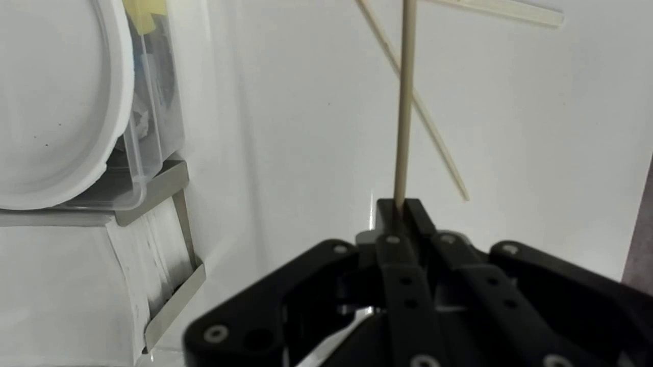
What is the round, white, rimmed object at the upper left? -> It looks like a white plate or lid.
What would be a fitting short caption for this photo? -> Gripper holding a thin stick
Please identify which of the glossy white countertop at pixel [306, 128] and the round white plate at pixel [50, 91] is nearest the camera. -> the round white plate
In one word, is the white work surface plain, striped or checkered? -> Plain
